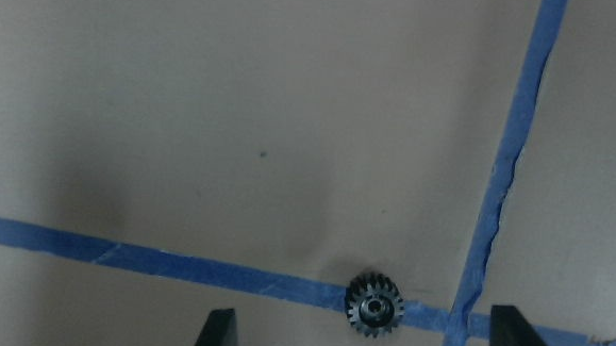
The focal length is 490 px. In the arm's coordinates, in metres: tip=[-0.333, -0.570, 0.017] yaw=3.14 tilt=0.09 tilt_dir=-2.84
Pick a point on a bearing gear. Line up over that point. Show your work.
Bearing gear: at (375, 305)
Going straight down, the gripper lands at: (349, 290)
Offset right in the image ≈ 0.010 m
Offset up in the image ≈ -0.006 m
Image right, in the arm's axes = (cos(yaw), sin(yaw)) = (cos(3.14), sin(3.14)) = (-1.000, 0.002)
Image up, in the arm's axes = (-sin(yaw), cos(yaw)) = (-0.002, -1.000)
Move = offset right * image right + offset up * image up = 0.010 * (-1.000, 0.002) + (-0.006) * (-0.002, -1.000) = (-0.010, 0.006) m
Goal = tip + move = (-0.333, -0.570) + (-0.010, 0.006) = (-0.343, -0.564) m
Length of the move = sqrt((-0.010)^2 + 0.006^2) = 0.012 m
Already lined up (within 0.02 m)? 0.012 < 0.02, so yes
